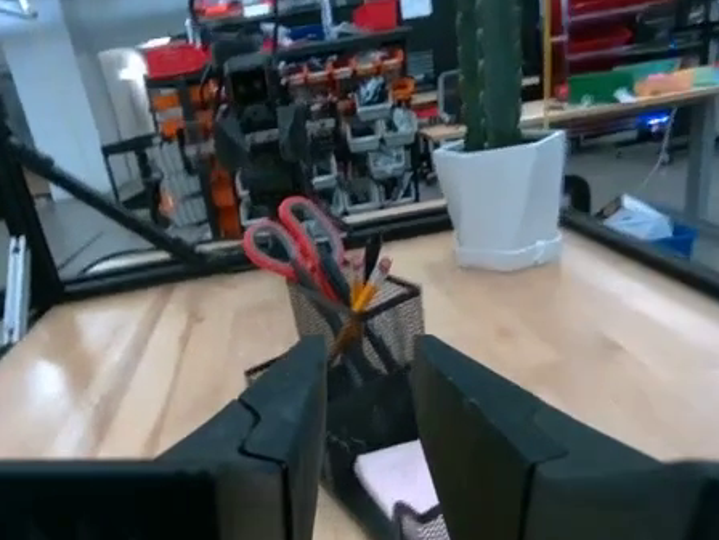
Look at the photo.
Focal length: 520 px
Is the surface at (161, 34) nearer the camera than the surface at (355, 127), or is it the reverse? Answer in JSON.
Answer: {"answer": "surface at (355, 127)"}
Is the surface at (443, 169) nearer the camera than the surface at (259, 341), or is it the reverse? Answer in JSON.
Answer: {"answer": "surface at (259, 341)"}
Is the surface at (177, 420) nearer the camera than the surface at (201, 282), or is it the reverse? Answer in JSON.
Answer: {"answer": "surface at (177, 420)"}
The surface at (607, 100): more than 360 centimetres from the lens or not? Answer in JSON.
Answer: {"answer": false}
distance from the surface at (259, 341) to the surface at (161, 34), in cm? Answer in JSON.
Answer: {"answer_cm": 500.7}
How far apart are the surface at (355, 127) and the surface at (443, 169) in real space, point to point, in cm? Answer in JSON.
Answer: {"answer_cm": 179.1}
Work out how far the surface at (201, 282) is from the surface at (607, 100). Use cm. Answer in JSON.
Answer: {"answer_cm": 225.1}
